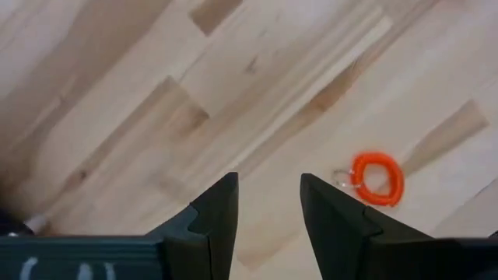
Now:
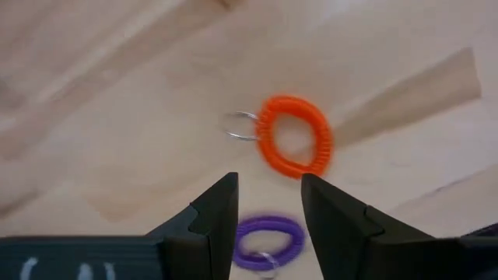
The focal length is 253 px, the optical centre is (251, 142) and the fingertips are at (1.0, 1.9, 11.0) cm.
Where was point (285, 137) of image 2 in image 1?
[371, 178]
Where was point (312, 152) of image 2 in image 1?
[390, 185]
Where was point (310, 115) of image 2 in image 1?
[385, 161]
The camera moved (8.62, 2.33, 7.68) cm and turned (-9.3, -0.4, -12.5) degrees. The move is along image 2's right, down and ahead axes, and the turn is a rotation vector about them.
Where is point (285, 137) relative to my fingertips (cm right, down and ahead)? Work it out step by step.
Match in image 1: (371, 178)
Lens distortion: small
With the camera's turn undone = (371, 178) rotated by (9.3, 0.4, 12.5) degrees = (365, 162)
Shift in x = 365 - 285 = 80 px
Pixels from centre = 365 - 251 = 114 px
Depth = (focal length × move right - pixels from centre × move ahead) / shift = (253 × 8.62 - 114 × 7.68) / 80 = (2180.86 - 875.52) / 80 = 1305.34 / 80 = 16.3 cm
Right of the camera = (x - centre x) × depth / focal length = (285 - 251) × 16.3 / 253 = 2.2 cm
Down from the camera = (y - centre y) × depth / focal length = (137 - 142) × 16.3 / 253 = -0.3 cm
From the fingertips = (right, down, depth) - fingertips = (2.2, -0.3, 16.3) - (1.0, 1.9, 11.0) = (1.2, -2.2, 5.3) cm
Is that point where the fingertips would close? no
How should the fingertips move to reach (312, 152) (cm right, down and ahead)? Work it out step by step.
Match in image 1: (390, 185)
Lens distortion: small
With the camera's turn undone = (390, 185) rotated by (9.3, 0.4, 12.5) degrees = (381, 172)
Shift in x = 381 - 312 = 69 px
Pixels from centre = 381 - 251 = 130 px
Depth = (focal length × move right - pixels from centre × move ahead) / shift = (253 × 8.62 - 130 × 7.68) / 69 = (2180.86 - 998.4) / 69 = 1182.46 / 69 = 17.1 cm
Right of the camera = (x - centre x) × depth / focal length = (312 - 251) × 17.1 / 253 = 4.1 cm
Down from the camera = (y - centre y) × depth / focal length = (152 - 142) × 17.1 / 253 = 0.7 cm
From the fingertips = (right, down, depth) - fingertips = (4.1, 0.7, 17.1) - (1.0, 1.9, 11.0) = (3.1, -1.2, 6.1) cm
Is that point where the fingertips would close? no
